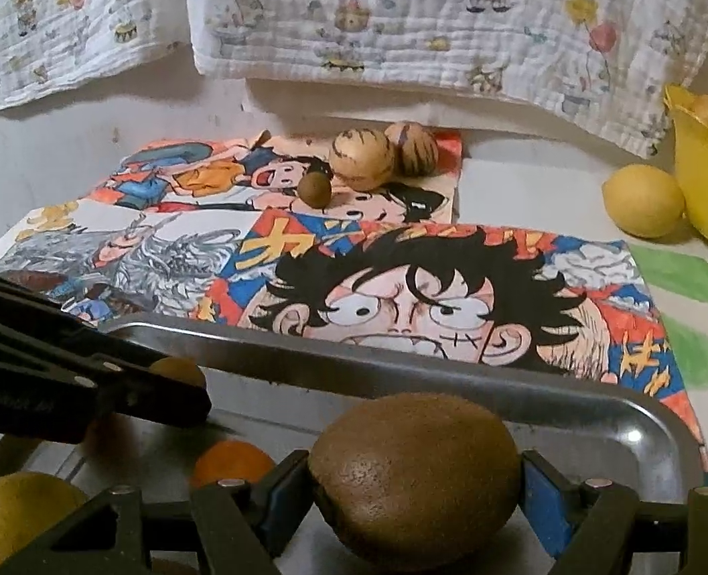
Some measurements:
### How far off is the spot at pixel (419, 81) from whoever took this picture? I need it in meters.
0.412 meters

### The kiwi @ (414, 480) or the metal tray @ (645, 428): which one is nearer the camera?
the kiwi

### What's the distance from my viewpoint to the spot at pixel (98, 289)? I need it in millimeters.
306 millimeters

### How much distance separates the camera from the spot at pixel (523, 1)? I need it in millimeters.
350 millimeters

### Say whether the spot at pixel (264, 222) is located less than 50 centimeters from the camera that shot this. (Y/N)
Y

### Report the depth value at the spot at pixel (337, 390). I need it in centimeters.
22.1 centimeters

